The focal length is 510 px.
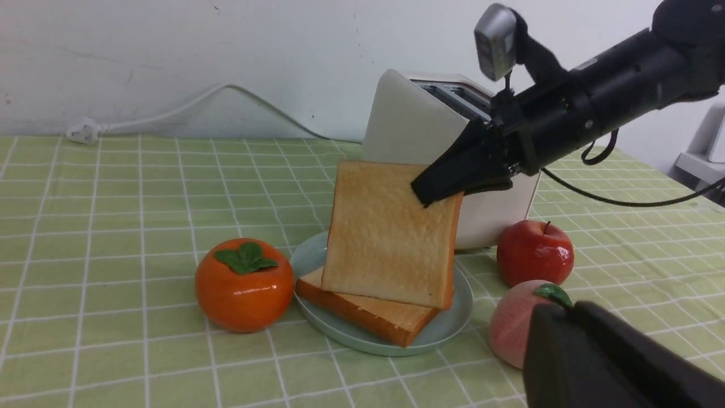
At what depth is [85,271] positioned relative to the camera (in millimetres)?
460

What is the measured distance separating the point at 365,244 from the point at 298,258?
98 millimetres

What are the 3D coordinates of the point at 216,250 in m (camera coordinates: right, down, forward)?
(-0.124, 0.034, 0.426)

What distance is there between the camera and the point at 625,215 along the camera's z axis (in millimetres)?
838

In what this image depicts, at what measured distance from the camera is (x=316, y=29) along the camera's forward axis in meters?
0.767

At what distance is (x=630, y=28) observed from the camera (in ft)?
3.193

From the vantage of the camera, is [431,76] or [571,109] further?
[431,76]

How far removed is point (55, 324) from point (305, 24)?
1.744 ft

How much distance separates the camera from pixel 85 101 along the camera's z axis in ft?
2.280

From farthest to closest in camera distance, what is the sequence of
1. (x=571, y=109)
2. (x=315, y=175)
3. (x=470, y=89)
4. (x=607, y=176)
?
(x=607, y=176)
(x=315, y=175)
(x=470, y=89)
(x=571, y=109)

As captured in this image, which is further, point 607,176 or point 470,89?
point 607,176

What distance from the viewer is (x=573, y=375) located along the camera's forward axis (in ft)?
0.288

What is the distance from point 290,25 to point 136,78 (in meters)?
0.228

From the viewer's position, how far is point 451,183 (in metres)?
0.409

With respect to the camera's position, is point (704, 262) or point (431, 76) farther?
point (704, 262)

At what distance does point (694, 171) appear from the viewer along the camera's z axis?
1228 mm

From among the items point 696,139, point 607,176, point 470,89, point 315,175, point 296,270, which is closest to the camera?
point 296,270

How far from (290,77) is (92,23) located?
0.890ft

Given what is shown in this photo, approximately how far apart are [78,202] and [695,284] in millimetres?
766

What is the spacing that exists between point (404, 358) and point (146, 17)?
1.794 feet

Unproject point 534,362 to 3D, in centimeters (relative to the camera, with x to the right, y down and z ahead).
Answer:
(3.6, 3.3, 11.0)

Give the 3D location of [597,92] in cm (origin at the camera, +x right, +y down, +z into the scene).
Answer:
(16.5, -8.4, 36.6)

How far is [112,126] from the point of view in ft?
2.343
